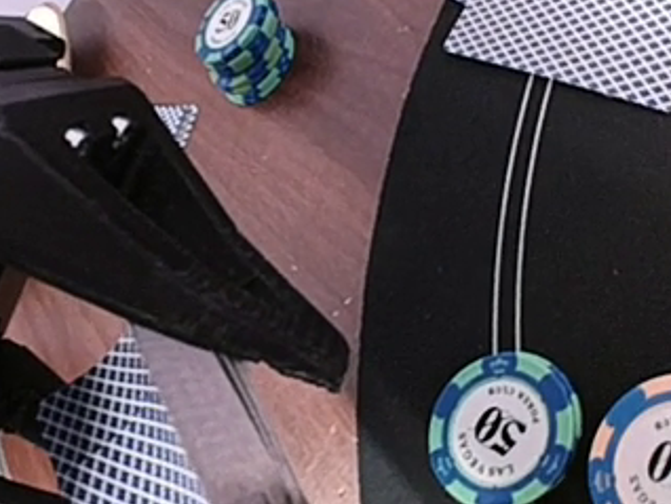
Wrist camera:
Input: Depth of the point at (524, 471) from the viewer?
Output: 16 centimetres
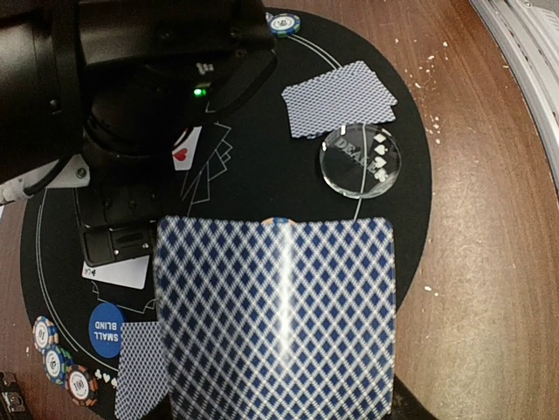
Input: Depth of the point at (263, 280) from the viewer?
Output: 6 centimetres
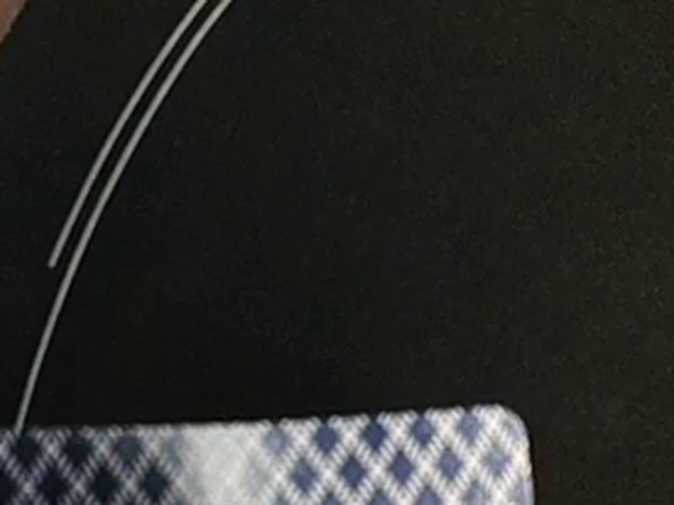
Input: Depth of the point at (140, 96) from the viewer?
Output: 15 centimetres
